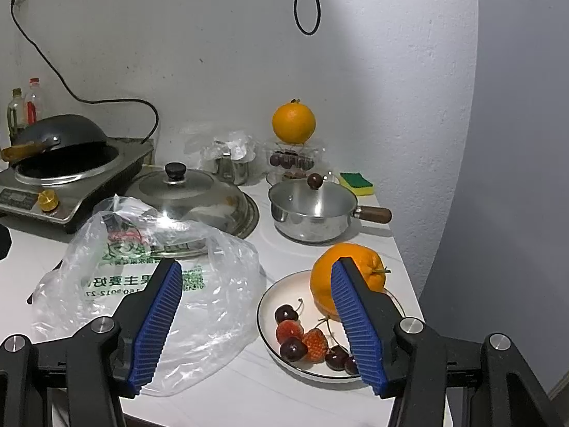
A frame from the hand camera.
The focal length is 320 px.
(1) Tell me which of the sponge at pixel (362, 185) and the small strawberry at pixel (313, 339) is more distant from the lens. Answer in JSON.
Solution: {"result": "sponge"}
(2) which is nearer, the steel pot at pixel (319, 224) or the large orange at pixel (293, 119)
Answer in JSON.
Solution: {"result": "steel pot"}
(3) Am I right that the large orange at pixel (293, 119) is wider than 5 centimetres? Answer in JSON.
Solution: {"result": true}
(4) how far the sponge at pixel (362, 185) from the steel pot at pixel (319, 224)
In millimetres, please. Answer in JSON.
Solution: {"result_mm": 285}
